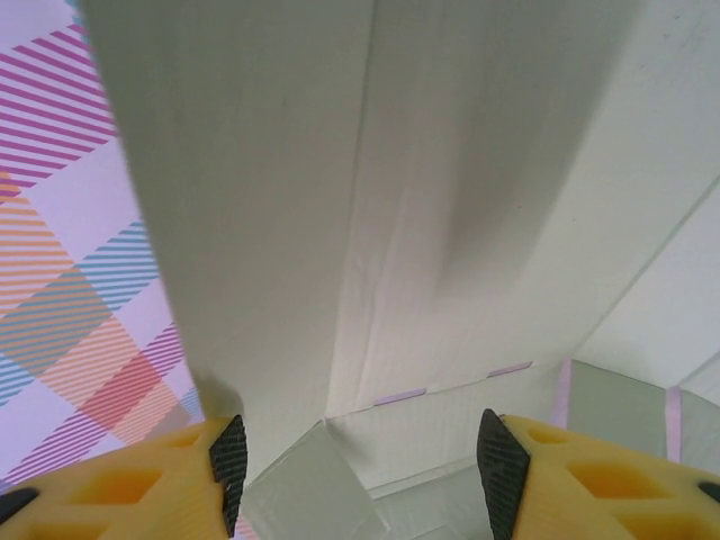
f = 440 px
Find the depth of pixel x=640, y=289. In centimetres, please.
It's 16.4 cm away.
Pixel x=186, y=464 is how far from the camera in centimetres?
Maybe 6.9 cm.
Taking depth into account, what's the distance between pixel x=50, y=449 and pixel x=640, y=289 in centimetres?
I'd say 57.4 cm.
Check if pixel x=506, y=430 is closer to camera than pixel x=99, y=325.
Yep
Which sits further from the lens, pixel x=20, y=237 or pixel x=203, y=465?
Pixel x=20, y=237 is further.
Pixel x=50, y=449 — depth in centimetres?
It's roughly 48.0 cm from the lens.
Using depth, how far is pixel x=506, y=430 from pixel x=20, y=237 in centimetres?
Best guess: 38.3 cm.
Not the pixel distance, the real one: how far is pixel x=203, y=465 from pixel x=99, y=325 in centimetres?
Just about 44.6 cm.
